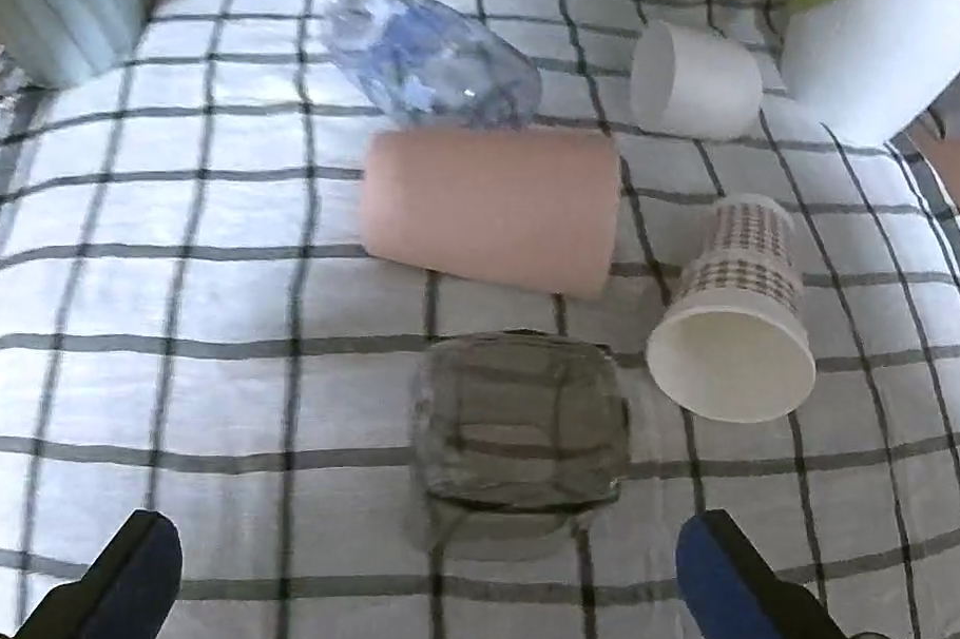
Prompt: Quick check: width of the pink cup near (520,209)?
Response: A gripper closing on the pink cup near (520,209) needs an opening of about 6.5 cm.

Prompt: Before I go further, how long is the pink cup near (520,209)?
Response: At its longest, the pink cup near (520,209) measures roughly 10.6 cm.

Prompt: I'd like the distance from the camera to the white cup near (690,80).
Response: Measured from the camera, the white cup near (690,80) is 31.4 cm away.

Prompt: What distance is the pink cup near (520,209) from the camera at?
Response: From the viewpoint of this photo, the pink cup near (520,209) is 25.5 cm away.

